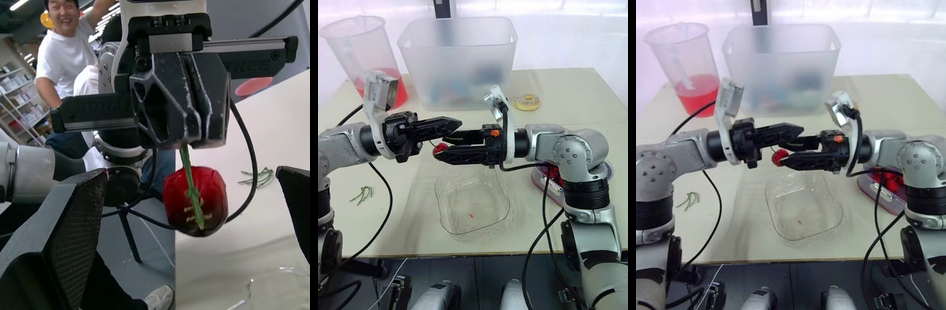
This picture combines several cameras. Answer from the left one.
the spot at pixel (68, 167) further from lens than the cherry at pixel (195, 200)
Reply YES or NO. YES
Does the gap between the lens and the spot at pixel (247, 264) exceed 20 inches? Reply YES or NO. NO
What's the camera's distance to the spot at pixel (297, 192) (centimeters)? 8.5 centimeters
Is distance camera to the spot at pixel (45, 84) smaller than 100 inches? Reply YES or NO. YES
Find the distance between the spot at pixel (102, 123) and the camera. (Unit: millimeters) 144 millimeters
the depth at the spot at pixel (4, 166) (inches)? 10.9 inches
